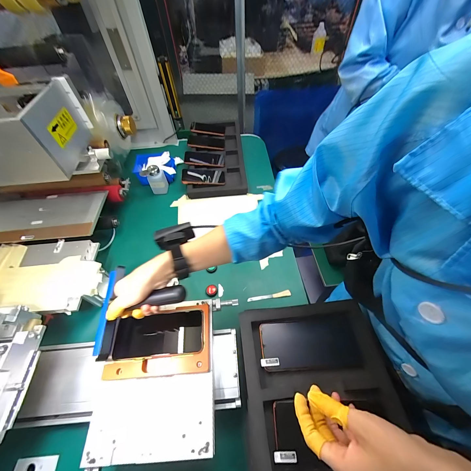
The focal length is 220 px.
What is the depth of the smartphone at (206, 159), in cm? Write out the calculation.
Opposite edges: (184, 157), (224, 160)
Physical span across the view ≈ 16.6 cm
Span in pixels = √((224 − 184)² + (160 − 157)²) = 40 px
Distance from the camera = focal length × physical span / span in pixels = 220 × 16.6 / 40 = 91.3 cm
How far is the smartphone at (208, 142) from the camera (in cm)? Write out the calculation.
Opposite edges: (187, 141), (224, 145)
Physical span across the view ≈ 16.4 cm
Span in pixels = √((224 − 187)² + (145 − 141)²) = 37 px
Distance from the camera = focal length × physical span / span in pixels = 220 × 16.4 / 37 = 97.5 cm
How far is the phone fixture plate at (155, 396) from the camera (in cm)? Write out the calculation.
Opposite edges: (168, 305), (167, 462)
Physical span across the view ≈ 27.8 cm
Span in pixels = √((168 − 167)² + (462 − 305)²) = 157 px
Distance from the camera = focal length × physical span / span in pixels = 220 × 27.8 / 157 = 39.0 cm
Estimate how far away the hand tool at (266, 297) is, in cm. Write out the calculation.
Opposite edges: (247, 301), (290, 292)
Physical span across the view ≈ 11.8 cm
Span in pixels = √((290 − 247)² + (301 − 292)²) = 44 px
Distance from the camera = focal length × physical span / span in pixels = 220 × 11.8 / 44 = 59.0 cm
